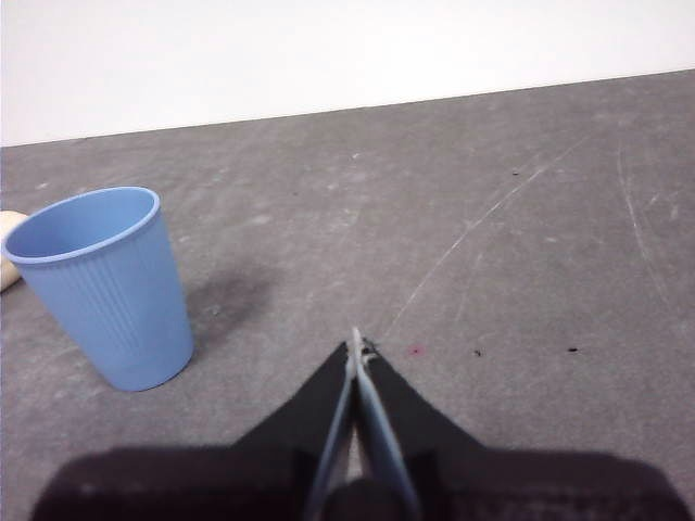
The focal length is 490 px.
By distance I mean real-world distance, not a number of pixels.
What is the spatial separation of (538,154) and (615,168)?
0.249 ft

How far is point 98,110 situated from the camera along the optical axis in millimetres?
758

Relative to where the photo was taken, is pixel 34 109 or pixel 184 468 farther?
pixel 34 109

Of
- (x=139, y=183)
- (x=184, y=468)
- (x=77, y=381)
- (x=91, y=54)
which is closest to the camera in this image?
(x=184, y=468)

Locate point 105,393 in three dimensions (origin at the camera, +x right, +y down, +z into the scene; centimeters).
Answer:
(-15.5, 8.3, 30.5)

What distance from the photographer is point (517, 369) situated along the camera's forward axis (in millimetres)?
273

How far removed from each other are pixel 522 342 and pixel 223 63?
1.955ft

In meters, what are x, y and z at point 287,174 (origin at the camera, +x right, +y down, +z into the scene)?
(-0.078, -0.097, 0.556)

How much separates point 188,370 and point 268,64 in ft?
1.682

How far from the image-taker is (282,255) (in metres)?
0.410

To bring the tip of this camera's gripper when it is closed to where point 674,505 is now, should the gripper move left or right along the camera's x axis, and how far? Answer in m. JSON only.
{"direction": "right", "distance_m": 0.035}

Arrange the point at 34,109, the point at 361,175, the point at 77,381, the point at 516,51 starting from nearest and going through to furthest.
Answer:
the point at 77,381
the point at 361,175
the point at 516,51
the point at 34,109

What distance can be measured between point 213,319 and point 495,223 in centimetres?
23.4

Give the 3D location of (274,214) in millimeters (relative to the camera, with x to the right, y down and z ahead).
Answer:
(-80, -44, 477)

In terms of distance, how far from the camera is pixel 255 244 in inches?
17.03

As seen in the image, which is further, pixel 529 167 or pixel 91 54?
pixel 91 54

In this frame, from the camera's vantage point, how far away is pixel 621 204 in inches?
15.55

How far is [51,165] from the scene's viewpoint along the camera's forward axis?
2.296 feet

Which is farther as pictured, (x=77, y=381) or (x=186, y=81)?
(x=186, y=81)

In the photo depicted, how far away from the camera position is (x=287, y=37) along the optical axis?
26.24 inches

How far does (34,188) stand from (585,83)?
29.00 inches

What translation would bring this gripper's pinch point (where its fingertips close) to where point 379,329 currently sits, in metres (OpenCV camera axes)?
(0.015, 0.020, 0.184)

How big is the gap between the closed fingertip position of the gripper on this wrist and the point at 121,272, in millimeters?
172

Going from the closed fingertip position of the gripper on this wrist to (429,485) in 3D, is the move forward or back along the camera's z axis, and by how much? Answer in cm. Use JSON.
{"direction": "back", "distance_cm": 7.2}

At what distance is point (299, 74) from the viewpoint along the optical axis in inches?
27.33

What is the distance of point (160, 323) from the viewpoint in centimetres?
28.5
